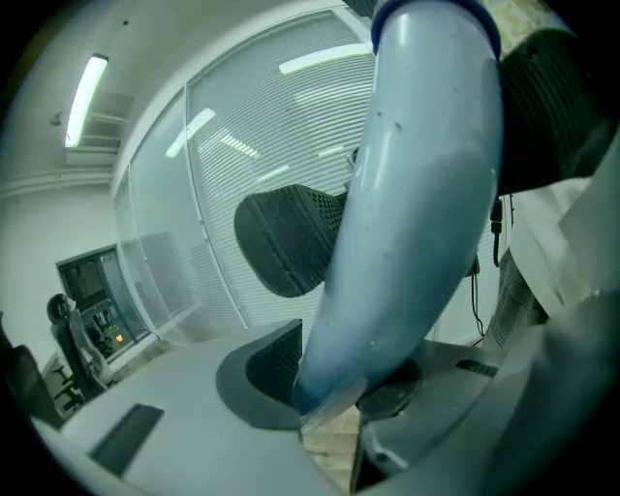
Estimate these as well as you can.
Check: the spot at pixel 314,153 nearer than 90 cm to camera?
Yes

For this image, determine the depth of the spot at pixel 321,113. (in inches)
Approx. 20.8 in

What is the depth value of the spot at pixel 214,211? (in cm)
Approx. 75.5 cm

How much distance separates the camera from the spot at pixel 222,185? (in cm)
Approx. 70.7 cm

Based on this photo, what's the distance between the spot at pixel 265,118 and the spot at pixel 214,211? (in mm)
Approx. 585 mm

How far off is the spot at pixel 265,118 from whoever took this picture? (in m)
Approx. 0.574 m

